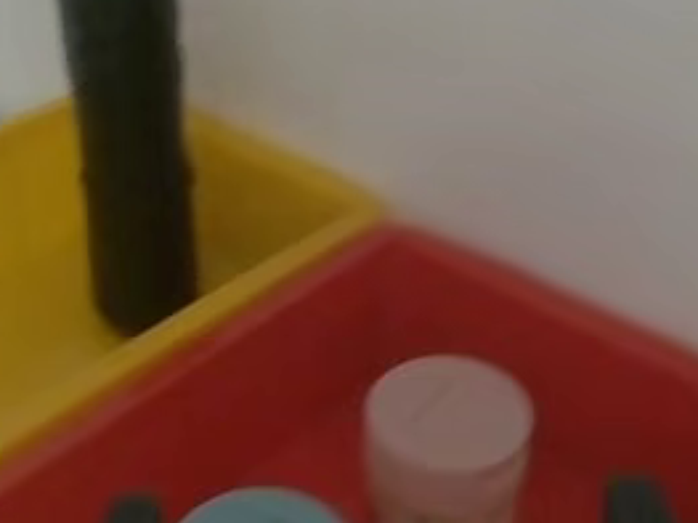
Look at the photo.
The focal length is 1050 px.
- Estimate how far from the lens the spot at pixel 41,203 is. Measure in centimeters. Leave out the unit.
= 49.0
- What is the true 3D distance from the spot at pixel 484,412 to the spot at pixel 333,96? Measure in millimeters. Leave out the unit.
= 172
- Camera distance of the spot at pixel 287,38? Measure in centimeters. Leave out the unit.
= 43.4
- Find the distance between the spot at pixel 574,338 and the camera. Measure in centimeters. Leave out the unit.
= 36.5
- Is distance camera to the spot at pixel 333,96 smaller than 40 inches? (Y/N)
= Y
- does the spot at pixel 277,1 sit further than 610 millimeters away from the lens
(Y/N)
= N
